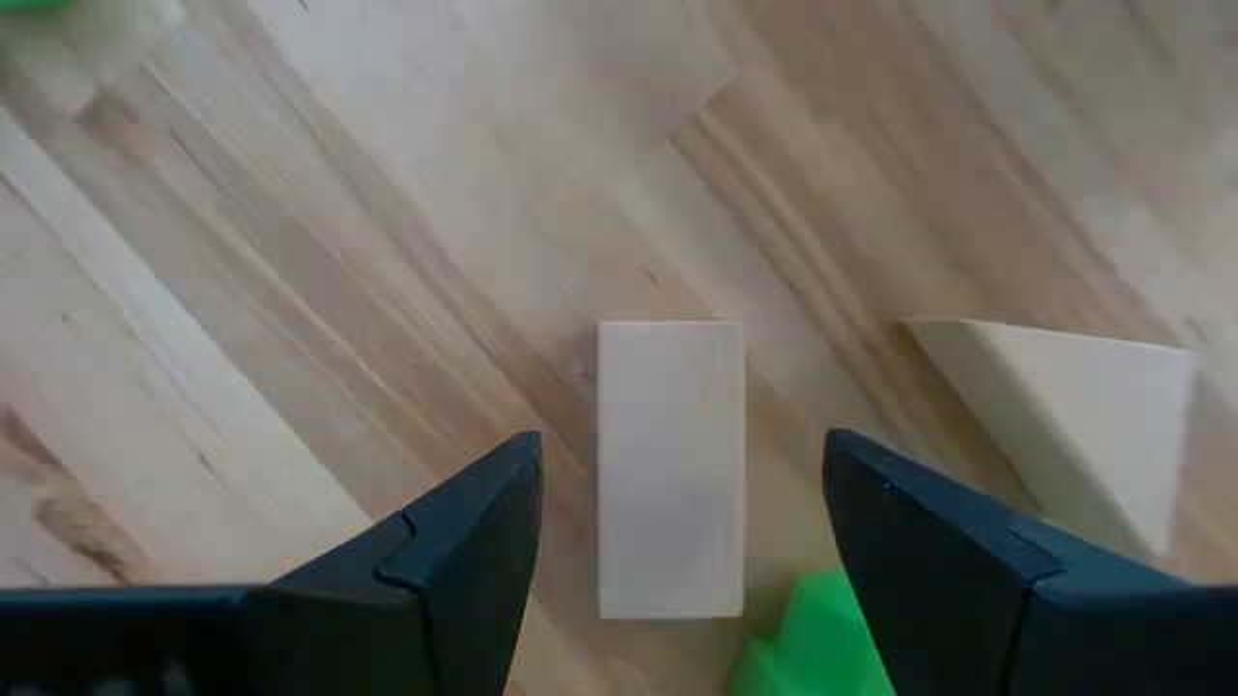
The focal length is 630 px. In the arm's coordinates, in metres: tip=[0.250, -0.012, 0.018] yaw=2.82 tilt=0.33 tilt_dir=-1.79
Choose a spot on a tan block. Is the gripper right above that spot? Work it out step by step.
Tan block: pixel (672, 464)
Spot straight below the gripper: (682, 425)
Error right in the picture ≈ -0.002 m
Error up in the picture ≈ -0.009 m
Picture right, in the arm's axes = (cos(yaw), sin(yaw)) = (cos(2.82), sin(2.82)) = (-0.949, 0.316)
Picture up, in the arm's axes = (-sin(yaw), cos(yaw)) = (-0.316, -0.949)
Move = error right × picture right + error up × picture up = -0.002 × (-0.949, 0.316) + (-0.009) × (-0.316, -0.949) = (0.005, 0.008) m
New position = tip + move = (0.250, -0.012) + (0.005, 0.008) = (0.255, -0.004) m
Length of the move = √(0.005² + 0.008²) = 0.009 m
Lined up (within 0.02 m)? 0.009 < 0.02, so yes
